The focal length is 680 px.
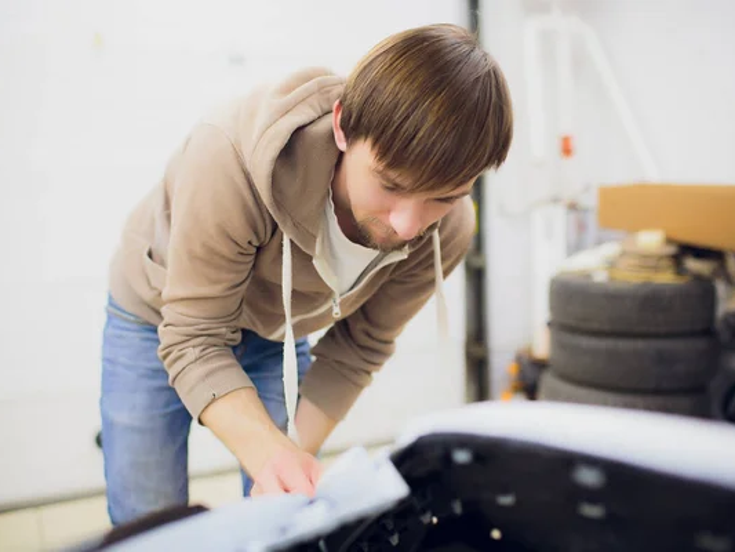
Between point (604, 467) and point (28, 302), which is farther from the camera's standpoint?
point (28, 302)

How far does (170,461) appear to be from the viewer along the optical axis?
1051 mm

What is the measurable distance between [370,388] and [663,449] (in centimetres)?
172

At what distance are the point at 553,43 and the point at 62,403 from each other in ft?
6.17

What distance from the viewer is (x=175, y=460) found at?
106 cm

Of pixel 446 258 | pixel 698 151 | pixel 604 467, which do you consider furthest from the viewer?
pixel 698 151

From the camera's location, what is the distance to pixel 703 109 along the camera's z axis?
2105mm

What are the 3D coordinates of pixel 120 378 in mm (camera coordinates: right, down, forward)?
(-380, 158, 1038)

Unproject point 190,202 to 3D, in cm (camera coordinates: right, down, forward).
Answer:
(-21, -9, 79)

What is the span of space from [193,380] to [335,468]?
38 cm

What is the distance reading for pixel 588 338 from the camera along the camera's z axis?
1849 mm

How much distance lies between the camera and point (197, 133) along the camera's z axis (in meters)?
0.83

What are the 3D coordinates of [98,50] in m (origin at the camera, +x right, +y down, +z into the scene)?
(-0.71, -0.59, 1.77)

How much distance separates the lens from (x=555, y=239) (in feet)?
7.48

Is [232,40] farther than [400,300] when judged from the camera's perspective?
Yes

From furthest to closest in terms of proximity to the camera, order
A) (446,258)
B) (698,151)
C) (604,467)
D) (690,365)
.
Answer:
(698,151) > (690,365) > (446,258) > (604,467)

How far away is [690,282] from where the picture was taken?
1792mm

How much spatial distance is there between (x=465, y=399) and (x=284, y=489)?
173 cm

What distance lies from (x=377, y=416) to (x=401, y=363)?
0.62 ft

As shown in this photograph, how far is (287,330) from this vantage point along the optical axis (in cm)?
88

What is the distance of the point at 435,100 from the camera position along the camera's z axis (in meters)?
0.66

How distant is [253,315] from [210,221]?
9.9 inches
